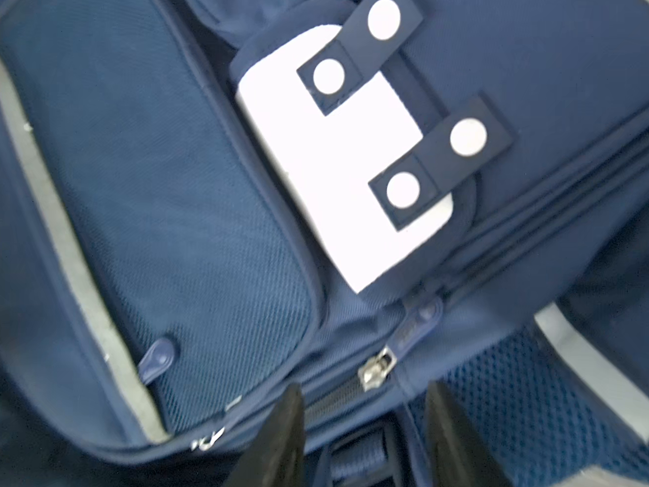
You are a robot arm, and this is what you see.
Query: To slide the white reflective strip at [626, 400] toward the centre of the photo, which side of it should you push on, right or left? Return JSON.
Result: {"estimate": "right"}
Query: To centre the white reflective strip, which direction would be productive to pan, right or left? Return JSON.
Result: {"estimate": "right"}
